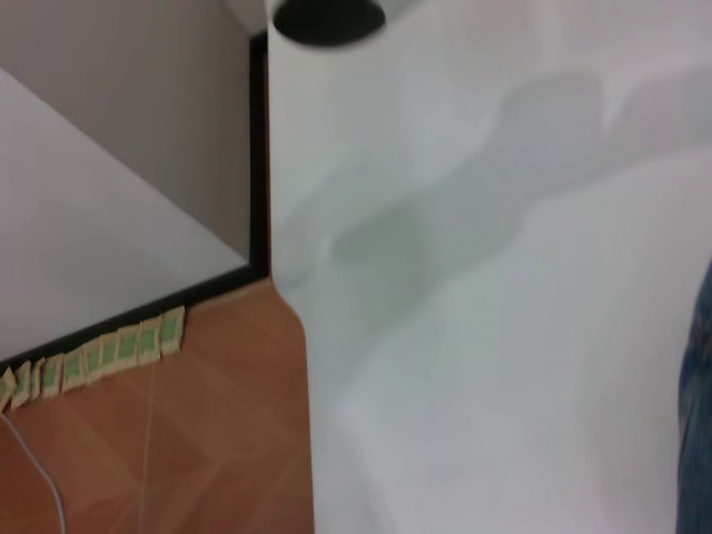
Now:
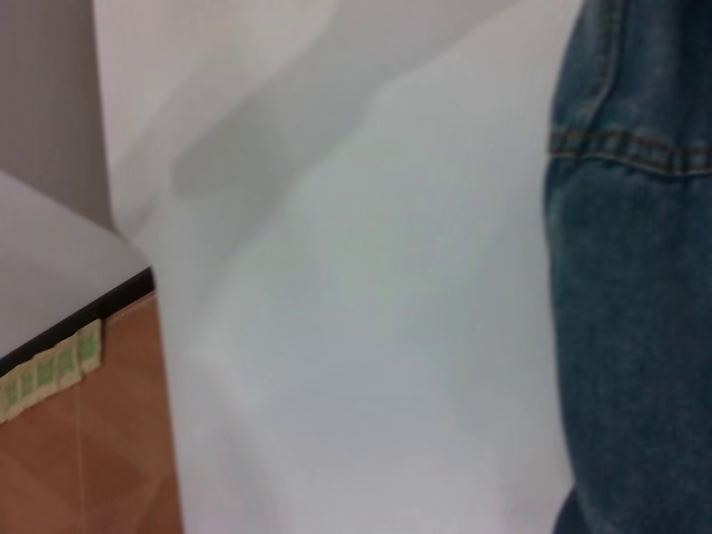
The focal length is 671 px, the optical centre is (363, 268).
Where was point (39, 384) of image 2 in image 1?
[119, 356]
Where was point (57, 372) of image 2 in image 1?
[138, 348]
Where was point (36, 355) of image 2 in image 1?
[120, 329]
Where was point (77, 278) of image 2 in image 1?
[171, 266]
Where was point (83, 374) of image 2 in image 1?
[162, 355]
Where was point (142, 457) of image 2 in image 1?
[206, 443]
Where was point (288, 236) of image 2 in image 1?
[428, 327]
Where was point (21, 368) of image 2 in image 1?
[105, 338]
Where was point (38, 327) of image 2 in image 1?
[127, 304]
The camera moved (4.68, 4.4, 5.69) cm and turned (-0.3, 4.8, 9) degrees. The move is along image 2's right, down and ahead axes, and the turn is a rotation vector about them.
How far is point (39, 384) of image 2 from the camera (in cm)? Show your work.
Match in image 1: (119, 356)
Lens distortion: small
With the camera's turn undone = (119, 356) rotated by (0.3, -4.8, -9) degrees = (71, 398)
Disparity in x = 71 - 39 = 32 px
Pixels from centre = 71 - 363 = -292 px
Depth = (focal length * move right - pixels from centre * move ahead) / disparity = (671 * 4.68 - (-292) * 5.69) / 32 = (3140.28 - (-1661.48)) / 32 = 4801.76 / 32 = 150.1 cm
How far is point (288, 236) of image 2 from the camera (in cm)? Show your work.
Match in image 1: (428, 327)
Lens distortion: small
With the camera's turn undone = (428, 327) rotated by (0.3, -4.8, -9) degrees = (380, 317)
Disparity in x = 380 - 288 = 92 px
Pixels from centre = 380 - 363 = 17 px
Depth = (focal length * move right - pixels from centre * move ahead) / disparity = (671 * 4.68 - 17 * 5.69) / 92 = (3140.28 - 96.73) / 92 = 3043.55 / 92 = 33.1 cm
